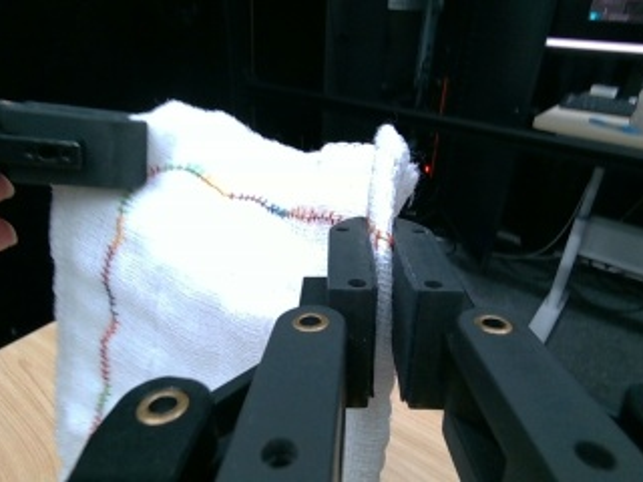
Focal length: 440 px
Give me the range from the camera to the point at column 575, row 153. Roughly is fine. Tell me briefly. Looks like 32 in.
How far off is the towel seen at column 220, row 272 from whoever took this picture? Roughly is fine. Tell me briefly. Around 6 in.
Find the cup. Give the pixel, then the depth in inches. No cup in view, so I can't say.
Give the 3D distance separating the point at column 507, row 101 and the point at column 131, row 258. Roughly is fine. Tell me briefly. ~58 in
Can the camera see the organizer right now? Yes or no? no
